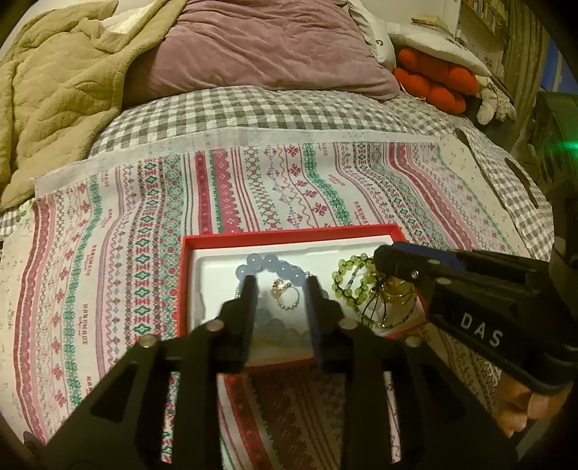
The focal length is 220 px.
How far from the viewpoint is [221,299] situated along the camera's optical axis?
0.472 feet

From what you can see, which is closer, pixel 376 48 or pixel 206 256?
pixel 206 256

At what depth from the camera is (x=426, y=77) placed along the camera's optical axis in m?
0.573

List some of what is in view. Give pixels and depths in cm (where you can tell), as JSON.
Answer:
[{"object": "red box", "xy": [289, 231], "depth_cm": 16.4}, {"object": "small ring", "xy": [287, 295]}]

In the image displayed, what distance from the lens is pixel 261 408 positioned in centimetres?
12.3

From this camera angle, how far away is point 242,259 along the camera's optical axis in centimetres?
16.3

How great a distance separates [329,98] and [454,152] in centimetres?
32.4

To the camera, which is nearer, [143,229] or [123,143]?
[143,229]

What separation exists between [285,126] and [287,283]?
0.262 meters

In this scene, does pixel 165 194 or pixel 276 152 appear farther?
pixel 276 152

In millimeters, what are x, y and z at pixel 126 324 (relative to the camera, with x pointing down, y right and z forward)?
(82, -131, 143)

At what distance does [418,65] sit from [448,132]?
1.292 feet

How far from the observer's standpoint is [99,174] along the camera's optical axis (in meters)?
0.222

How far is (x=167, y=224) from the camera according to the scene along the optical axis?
216mm

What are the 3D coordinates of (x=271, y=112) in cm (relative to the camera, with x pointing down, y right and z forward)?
(-18.8, -1.3, 32.8)

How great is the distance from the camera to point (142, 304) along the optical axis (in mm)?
160

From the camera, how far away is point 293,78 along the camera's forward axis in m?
0.460

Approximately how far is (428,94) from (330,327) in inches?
36.73
